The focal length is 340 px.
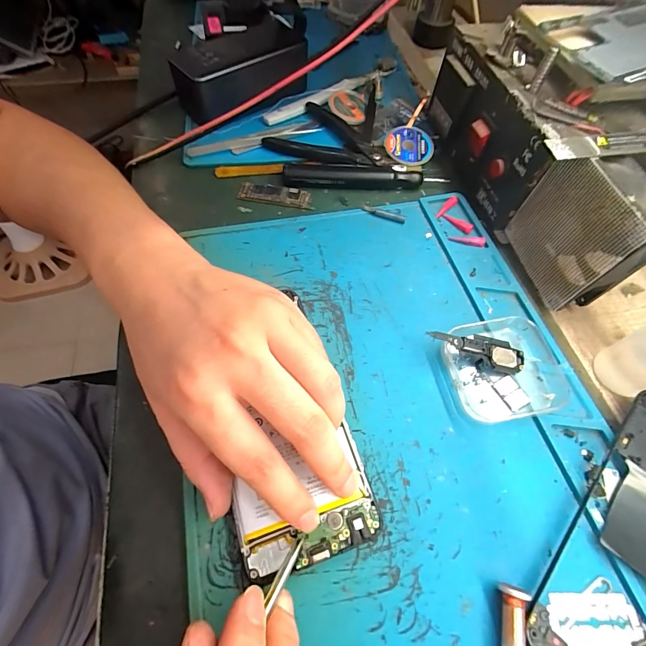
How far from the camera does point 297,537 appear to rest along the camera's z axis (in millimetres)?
172

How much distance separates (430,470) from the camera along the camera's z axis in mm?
196

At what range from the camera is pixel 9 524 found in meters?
0.26

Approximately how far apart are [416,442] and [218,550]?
4.71 inches

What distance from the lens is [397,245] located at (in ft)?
0.91

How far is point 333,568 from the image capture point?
17.2 cm

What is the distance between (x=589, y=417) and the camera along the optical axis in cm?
21.0

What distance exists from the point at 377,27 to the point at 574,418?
49.9 centimetres

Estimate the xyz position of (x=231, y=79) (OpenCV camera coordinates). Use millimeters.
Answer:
(-85, -227, 321)

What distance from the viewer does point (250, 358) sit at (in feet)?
0.49

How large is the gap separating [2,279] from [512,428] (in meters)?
1.43

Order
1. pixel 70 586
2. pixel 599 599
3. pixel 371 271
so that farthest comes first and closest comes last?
pixel 70 586 > pixel 371 271 > pixel 599 599

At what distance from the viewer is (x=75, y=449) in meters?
0.35

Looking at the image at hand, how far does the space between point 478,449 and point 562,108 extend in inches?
8.66

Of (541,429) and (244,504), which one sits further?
(541,429)

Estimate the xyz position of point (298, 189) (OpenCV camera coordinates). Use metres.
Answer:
(-0.022, -0.116, 0.300)

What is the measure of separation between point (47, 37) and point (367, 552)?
123.3 cm

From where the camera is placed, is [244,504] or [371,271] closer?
[244,504]

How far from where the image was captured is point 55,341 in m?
1.05

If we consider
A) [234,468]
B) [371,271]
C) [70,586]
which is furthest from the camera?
[70,586]

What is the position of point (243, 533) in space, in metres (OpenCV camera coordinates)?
(-0.039, 0.104, 0.170)

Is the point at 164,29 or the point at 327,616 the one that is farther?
the point at 164,29

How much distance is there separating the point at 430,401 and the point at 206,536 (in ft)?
0.48
